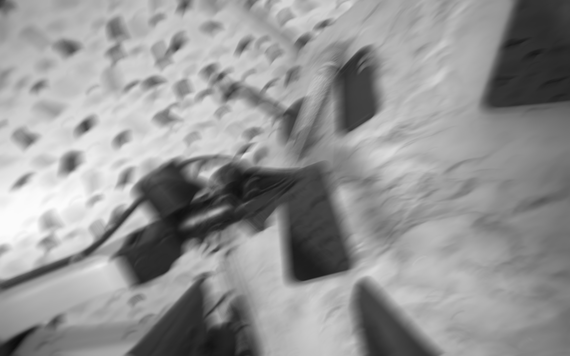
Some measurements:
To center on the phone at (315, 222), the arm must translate right.
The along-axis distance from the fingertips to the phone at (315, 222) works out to 12.2 cm.
